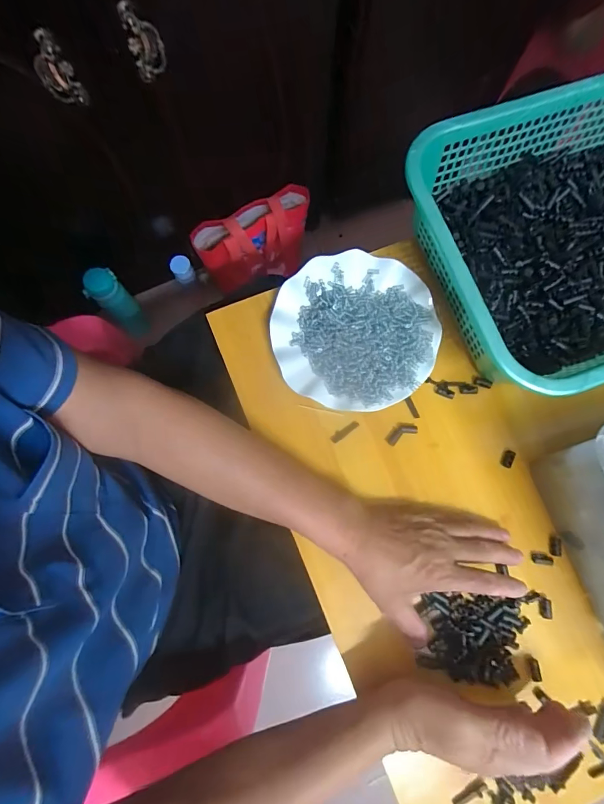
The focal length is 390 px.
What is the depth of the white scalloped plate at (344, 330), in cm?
44.7
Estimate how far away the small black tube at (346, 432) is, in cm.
43.8
